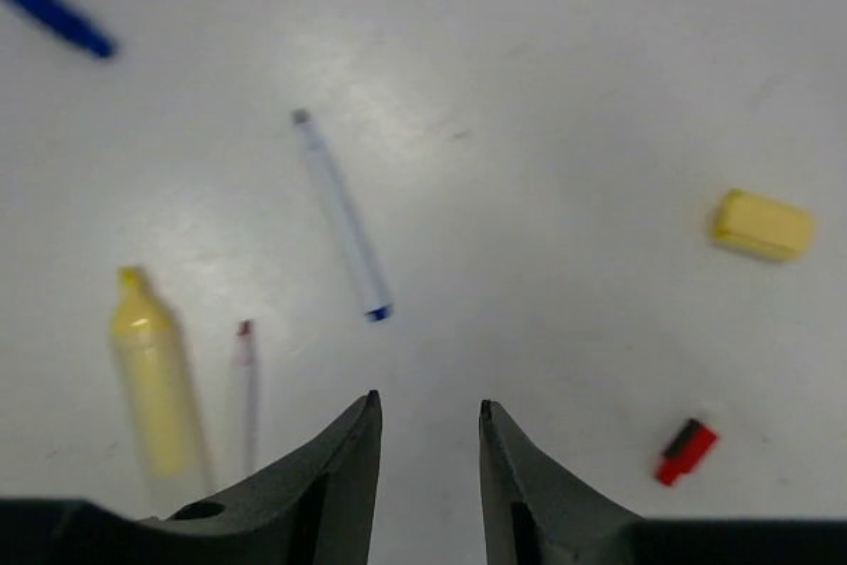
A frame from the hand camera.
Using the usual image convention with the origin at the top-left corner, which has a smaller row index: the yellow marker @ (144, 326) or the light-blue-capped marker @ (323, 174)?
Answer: the light-blue-capped marker
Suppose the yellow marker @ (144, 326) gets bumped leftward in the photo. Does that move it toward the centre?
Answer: no
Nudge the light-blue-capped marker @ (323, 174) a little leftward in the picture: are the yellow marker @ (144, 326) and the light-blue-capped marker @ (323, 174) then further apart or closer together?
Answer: closer together
